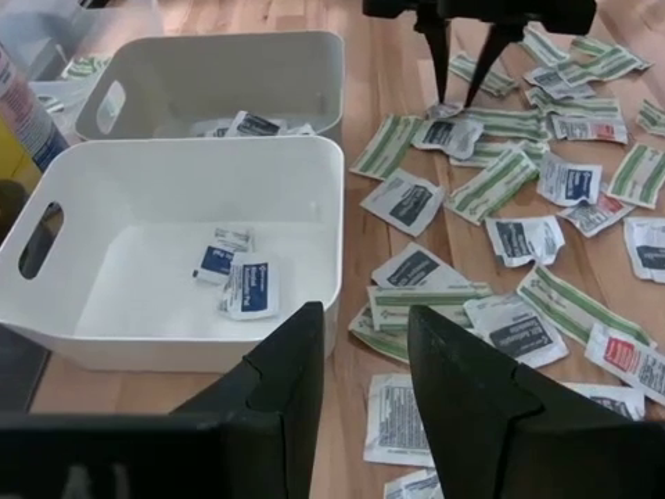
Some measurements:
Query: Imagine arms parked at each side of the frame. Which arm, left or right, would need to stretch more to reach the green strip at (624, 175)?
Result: Left.
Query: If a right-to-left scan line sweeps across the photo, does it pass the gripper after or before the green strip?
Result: After.
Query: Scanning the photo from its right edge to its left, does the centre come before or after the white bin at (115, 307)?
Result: Before.
